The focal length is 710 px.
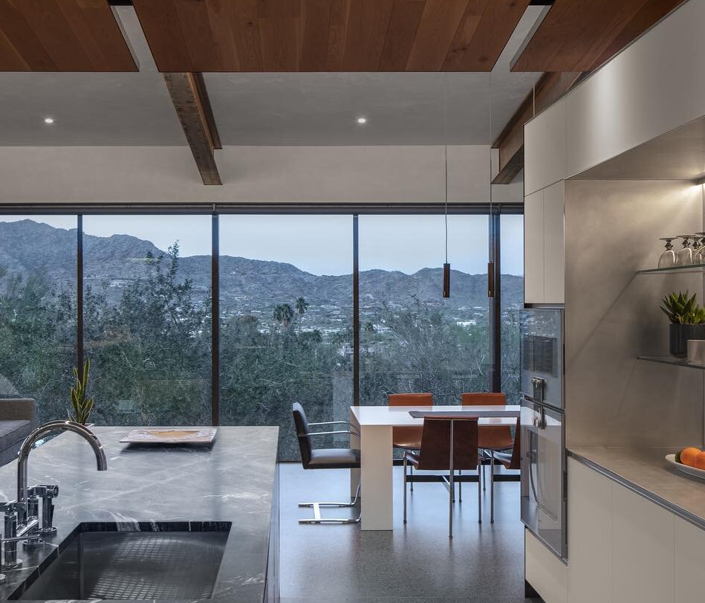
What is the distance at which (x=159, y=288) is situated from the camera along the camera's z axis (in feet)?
22.5

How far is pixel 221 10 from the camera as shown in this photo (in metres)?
2.56

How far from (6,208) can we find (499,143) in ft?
15.8

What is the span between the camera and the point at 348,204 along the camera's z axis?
6.91 m

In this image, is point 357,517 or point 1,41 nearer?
point 1,41

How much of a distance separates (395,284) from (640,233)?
393 centimetres

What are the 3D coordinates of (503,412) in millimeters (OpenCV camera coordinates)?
(1118, 830, 5496)

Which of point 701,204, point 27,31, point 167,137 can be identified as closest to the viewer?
point 27,31

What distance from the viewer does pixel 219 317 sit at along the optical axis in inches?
272

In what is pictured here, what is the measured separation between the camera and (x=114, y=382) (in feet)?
22.3

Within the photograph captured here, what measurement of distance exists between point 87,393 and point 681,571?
574 cm

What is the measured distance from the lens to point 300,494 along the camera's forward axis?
18.8 ft

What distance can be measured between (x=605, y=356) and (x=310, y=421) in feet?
13.6

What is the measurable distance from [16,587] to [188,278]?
18.2 feet

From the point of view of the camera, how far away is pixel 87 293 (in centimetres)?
679

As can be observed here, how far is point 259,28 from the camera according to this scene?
272 centimetres

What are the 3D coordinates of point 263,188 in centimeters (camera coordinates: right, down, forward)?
(-87, -110, 685)

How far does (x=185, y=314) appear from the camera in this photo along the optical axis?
6880mm

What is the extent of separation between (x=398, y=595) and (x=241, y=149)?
449 cm

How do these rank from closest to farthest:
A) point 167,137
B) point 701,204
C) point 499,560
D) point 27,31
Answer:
point 27,31 < point 701,204 < point 499,560 < point 167,137

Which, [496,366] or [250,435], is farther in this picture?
[496,366]

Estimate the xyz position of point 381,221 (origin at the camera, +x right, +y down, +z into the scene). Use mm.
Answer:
(272, -780, 7019)
